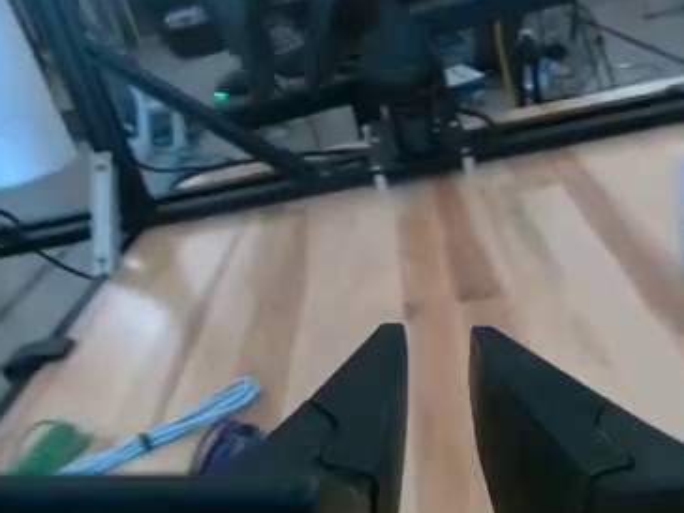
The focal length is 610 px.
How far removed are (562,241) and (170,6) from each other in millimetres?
352

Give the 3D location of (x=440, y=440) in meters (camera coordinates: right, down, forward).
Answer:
(0.058, 0.107, 0.355)

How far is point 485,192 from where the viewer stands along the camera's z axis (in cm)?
62.8

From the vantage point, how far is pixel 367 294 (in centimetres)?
51.5

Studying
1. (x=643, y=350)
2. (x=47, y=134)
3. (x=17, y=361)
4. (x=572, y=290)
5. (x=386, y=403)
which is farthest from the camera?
(x=47, y=134)

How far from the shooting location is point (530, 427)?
74 millimetres

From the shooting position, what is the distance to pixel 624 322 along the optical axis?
401mm

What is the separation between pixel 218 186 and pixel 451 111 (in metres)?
0.306

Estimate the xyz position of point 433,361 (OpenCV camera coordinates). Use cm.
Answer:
(6.3, 7.2, 41.7)

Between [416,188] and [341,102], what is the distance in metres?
0.309

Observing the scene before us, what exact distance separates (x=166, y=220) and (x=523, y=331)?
0.501 m

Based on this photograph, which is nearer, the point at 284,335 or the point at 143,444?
the point at 143,444

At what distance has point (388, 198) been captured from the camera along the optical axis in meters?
0.677

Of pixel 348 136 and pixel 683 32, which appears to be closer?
pixel 348 136

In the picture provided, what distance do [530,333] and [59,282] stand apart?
20.39 inches

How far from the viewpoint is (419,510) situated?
318 millimetres

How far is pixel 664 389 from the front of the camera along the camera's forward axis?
1.125ft

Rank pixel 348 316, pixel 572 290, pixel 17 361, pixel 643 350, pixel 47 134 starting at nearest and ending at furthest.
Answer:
pixel 643 350, pixel 572 290, pixel 348 316, pixel 17 361, pixel 47 134

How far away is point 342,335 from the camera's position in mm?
472

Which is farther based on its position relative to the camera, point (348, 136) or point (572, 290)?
point (348, 136)

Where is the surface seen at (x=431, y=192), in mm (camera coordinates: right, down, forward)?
(98, -70, 660)

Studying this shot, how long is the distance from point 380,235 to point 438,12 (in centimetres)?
60.5

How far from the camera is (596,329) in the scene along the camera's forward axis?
403mm
